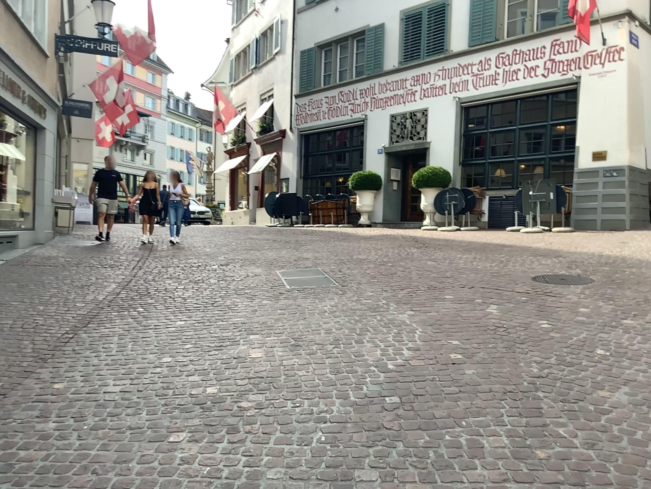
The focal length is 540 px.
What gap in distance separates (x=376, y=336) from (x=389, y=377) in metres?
0.95

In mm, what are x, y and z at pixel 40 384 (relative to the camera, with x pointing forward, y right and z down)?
(3717, -1917, 958)

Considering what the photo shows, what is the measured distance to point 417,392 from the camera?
11.4ft

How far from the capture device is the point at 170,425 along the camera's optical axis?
3.08 meters

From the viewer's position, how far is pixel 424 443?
111 inches

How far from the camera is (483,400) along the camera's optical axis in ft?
11.0

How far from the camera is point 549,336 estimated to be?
4582 millimetres

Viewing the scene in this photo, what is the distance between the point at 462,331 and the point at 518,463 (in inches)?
86.6

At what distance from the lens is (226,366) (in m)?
4.00

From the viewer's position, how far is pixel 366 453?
9.00ft

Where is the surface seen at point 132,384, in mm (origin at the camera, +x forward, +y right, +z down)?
(3699, -1283, 953)

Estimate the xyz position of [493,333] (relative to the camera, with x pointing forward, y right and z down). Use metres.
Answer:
(4.70, 1.50, 0.77)

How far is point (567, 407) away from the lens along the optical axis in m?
3.21

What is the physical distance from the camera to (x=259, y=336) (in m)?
4.75

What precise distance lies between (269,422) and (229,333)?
1841 millimetres

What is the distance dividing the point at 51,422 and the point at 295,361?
1.67 meters

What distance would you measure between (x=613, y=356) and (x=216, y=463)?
306 centimetres
